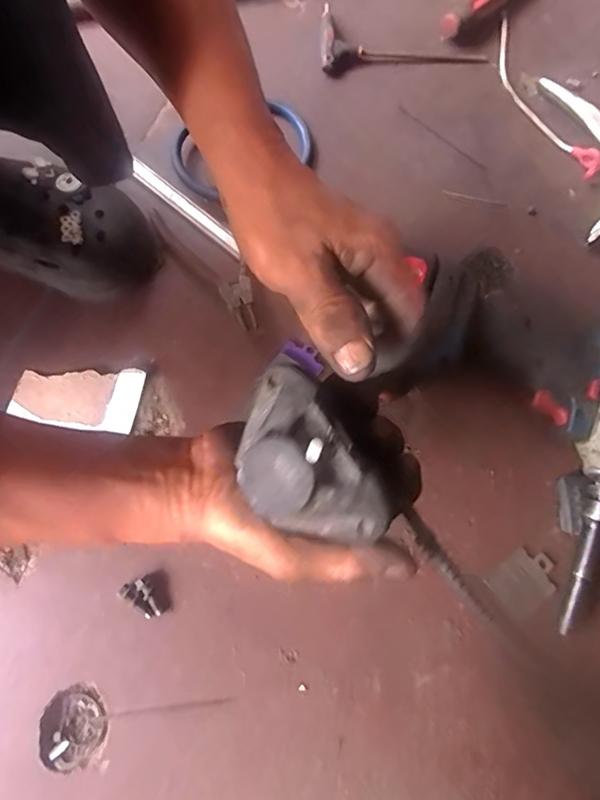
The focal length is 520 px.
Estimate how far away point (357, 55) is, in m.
0.511
